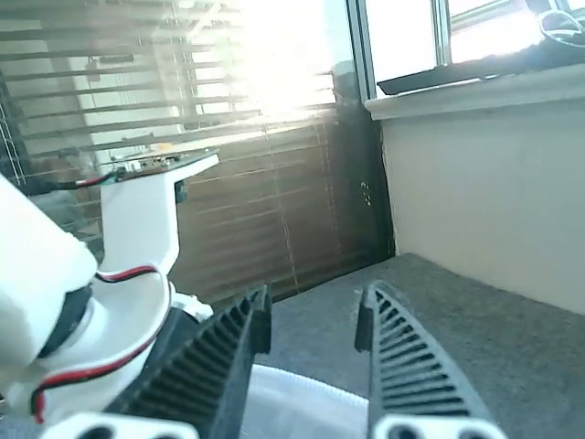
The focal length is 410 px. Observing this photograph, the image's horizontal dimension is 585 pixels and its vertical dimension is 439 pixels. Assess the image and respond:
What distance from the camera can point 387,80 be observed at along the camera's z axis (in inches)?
21.14

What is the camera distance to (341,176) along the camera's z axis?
657mm

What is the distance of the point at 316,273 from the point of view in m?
0.666

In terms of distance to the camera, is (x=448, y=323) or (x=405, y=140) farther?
(x=405, y=140)

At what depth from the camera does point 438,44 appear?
713mm

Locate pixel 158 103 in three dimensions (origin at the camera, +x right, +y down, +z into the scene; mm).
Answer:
(-187, -150, 534)

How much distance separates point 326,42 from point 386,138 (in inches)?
6.73

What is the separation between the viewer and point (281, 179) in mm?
618

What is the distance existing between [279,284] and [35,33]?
1.468 feet

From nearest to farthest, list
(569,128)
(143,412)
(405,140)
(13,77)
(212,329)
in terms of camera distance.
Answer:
(143,412), (212,329), (569,128), (13,77), (405,140)

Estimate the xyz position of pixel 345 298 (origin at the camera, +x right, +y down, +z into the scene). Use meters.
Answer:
(0.063, 0.116, 0.610)

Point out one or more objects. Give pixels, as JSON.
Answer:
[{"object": "pouch", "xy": [292, 402]}]

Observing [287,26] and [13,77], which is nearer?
[13,77]

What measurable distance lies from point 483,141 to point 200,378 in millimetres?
475

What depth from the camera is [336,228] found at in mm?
670

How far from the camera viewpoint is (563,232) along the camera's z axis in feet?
1.446

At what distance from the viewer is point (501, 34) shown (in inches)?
40.63

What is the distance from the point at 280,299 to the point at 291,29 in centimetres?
40.4
